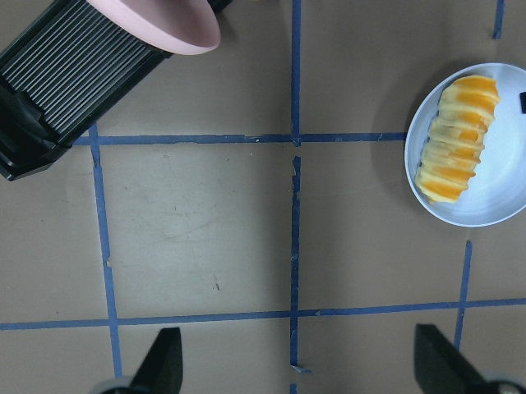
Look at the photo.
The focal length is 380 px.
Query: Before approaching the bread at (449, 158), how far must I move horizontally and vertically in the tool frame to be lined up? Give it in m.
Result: 0.201 right, then 0.072 up
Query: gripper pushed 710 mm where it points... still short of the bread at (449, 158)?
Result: No
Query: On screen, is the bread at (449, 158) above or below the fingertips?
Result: Above
